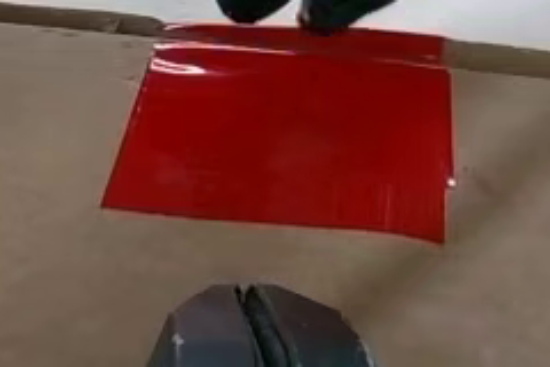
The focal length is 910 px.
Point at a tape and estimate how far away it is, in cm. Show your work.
Location: (283, 136)
Edge pixels: (131, 110), (453, 141)
Size in pixels = √((453 - 131)² + (141 - 110)²) = 323 px
Physical size ≈ 4.5 cm
Distance = focal length × physical size / size in pixels = 910 × 4.5 / 323 = 12.7 cm
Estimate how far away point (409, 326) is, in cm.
10.6
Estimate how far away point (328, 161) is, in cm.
12.2
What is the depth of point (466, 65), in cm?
13.1
